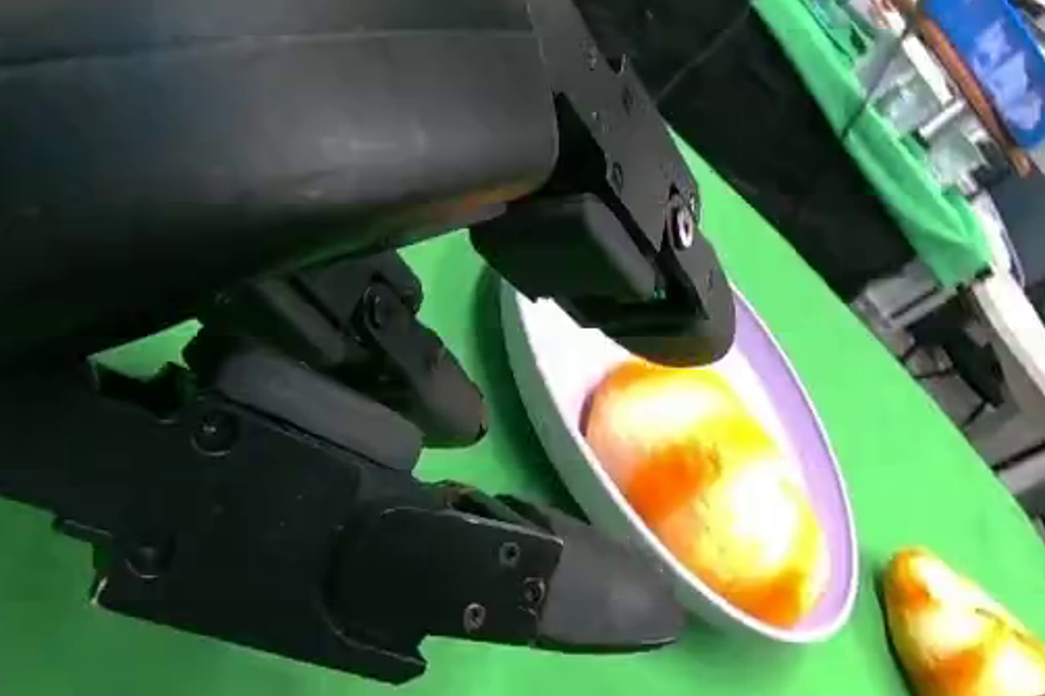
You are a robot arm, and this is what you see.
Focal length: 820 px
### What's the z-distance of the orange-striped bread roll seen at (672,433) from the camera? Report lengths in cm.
25.1 cm.

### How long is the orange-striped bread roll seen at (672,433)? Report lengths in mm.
100 mm.

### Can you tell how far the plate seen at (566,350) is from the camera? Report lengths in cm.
30.5 cm.

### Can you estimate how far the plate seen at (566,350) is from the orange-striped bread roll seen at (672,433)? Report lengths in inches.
2.8 in.

